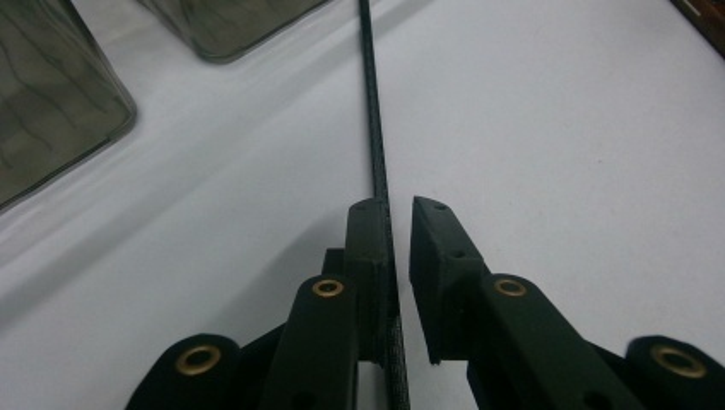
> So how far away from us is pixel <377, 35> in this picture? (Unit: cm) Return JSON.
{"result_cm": 16.4}
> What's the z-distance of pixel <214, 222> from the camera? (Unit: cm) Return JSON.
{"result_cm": 12.1}
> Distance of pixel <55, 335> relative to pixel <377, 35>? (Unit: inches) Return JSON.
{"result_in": 6.2}
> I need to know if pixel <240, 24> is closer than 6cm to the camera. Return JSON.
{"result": false}
